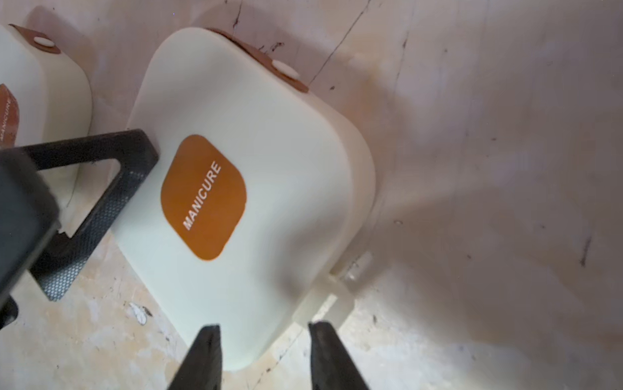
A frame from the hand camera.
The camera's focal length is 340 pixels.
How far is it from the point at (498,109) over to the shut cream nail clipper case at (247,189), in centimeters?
Best guess: 8.5 cm.
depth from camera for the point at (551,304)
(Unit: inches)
Its depth is about 4.5 in.
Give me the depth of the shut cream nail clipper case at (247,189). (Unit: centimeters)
That's 12.6 cm.
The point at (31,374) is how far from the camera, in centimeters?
Looks like 26.7 cm.
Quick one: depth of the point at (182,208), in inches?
Its depth is about 5.5 in.
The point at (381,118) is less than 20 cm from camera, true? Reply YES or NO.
YES
